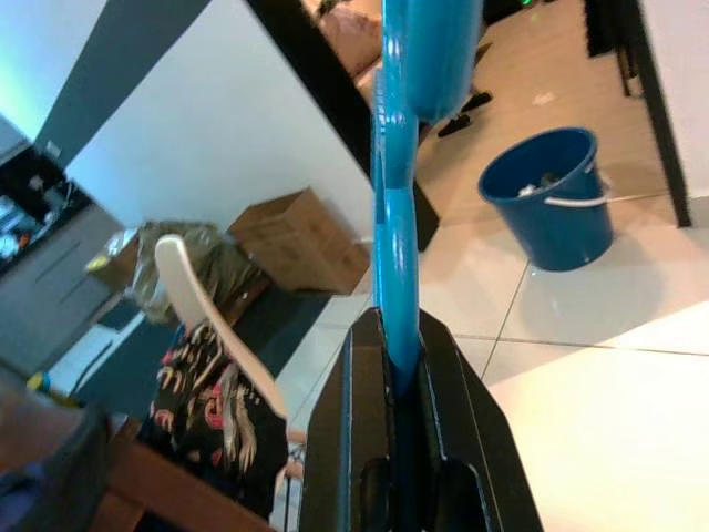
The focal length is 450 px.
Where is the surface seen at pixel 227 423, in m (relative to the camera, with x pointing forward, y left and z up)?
(0.638, 0.175, -0.229)

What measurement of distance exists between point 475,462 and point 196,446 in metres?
0.66

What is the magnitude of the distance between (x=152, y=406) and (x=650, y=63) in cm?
106.3

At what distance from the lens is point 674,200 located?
1019mm

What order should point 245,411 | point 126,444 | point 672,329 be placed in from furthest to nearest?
point 672,329 > point 245,411 > point 126,444

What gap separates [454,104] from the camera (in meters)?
0.07

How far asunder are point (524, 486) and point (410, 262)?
0.04 metres

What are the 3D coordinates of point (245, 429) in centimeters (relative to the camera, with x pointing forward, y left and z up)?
(62.5, 14.7, -23.2)

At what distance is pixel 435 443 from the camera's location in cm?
6.7

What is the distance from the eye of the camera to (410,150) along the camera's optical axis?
0.270 feet

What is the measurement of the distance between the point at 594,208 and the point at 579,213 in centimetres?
3.9

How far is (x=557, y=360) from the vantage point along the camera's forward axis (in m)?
1.00

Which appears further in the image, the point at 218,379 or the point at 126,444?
the point at 218,379

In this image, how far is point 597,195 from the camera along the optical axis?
1.02 m

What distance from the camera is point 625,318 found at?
3.186ft

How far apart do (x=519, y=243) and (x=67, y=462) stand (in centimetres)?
112.2

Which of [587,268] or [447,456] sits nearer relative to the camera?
[447,456]

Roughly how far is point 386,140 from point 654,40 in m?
0.99

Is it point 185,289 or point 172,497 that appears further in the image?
point 185,289

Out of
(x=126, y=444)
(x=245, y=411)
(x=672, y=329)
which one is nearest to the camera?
(x=126, y=444)

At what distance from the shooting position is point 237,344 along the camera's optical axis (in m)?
0.67

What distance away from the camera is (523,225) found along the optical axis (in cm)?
112.2

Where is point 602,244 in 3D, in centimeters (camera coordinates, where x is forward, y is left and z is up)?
(111.4, -61.8, 4.3)
